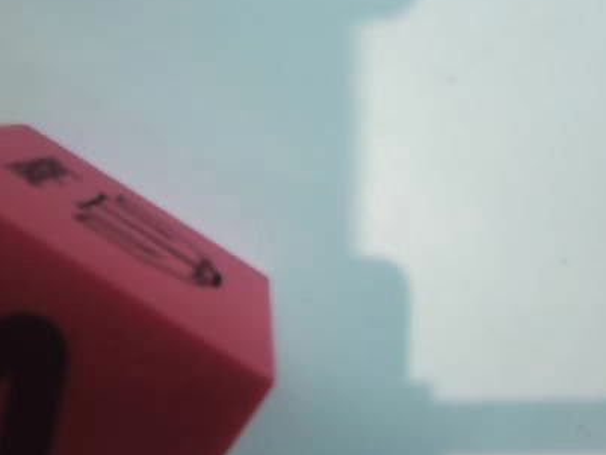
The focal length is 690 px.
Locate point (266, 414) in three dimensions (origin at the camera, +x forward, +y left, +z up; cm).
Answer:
(13.2, 0.7, -3.6)

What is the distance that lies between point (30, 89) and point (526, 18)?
8.6 centimetres

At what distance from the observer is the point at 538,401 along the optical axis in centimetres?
13.5

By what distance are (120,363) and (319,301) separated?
61mm

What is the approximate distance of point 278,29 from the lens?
119 mm

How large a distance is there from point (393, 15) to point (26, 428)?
0.09 meters

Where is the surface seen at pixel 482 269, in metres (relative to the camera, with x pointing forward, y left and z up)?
(0.129, -0.033, -0.008)

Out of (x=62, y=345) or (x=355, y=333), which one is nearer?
(x=62, y=345)

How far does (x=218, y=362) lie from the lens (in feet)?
0.24

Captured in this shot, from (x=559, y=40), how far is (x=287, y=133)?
0.163ft

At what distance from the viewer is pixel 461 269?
129mm

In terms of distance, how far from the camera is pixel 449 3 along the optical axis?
12.0 centimetres

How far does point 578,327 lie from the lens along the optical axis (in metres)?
0.13

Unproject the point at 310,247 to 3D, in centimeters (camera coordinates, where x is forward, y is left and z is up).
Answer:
(12.6, -0.1, -0.4)

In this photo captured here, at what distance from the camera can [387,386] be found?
0.13 meters

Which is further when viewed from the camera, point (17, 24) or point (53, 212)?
point (17, 24)

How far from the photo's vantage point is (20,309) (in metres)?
0.07

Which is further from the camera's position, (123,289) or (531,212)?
(531,212)

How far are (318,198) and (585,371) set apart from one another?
62mm

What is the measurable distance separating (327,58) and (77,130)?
0.149ft

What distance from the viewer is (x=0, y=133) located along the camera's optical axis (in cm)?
10.3
